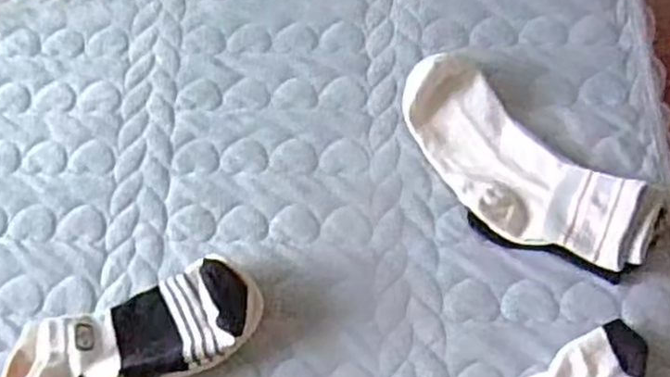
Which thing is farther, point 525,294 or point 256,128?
point 256,128

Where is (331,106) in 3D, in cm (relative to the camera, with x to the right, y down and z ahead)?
(-0.3, -7.4, 66.7)

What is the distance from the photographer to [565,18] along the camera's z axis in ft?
2.197

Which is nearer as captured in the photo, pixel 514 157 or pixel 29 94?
pixel 514 157

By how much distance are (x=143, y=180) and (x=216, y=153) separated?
0.220 ft

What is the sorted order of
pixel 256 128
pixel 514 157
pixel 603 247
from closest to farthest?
pixel 603 247 < pixel 514 157 < pixel 256 128

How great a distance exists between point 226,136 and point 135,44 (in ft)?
0.478

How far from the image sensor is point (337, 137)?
0.652 meters

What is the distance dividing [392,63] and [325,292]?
0.736 feet

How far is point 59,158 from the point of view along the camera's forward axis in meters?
0.676

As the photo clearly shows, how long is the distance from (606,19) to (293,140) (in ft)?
0.991

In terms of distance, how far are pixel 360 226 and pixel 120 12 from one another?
1.107ft

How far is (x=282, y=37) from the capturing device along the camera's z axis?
0.707 meters

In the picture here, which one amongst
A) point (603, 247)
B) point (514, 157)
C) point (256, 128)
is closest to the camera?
point (603, 247)

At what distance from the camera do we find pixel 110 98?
0.700m

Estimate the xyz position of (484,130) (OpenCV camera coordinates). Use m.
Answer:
(0.124, -0.048, 0.613)

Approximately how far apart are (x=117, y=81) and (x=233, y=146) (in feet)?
0.459

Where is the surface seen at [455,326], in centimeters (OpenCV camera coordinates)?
(9.1, 10.5, 56.0)

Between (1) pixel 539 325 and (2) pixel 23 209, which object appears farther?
(2) pixel 23 209

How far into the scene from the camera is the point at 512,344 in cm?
54.7

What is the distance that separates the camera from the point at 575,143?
614 mm

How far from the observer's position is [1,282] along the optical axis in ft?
2.042

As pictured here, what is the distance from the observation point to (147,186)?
0.652 meters
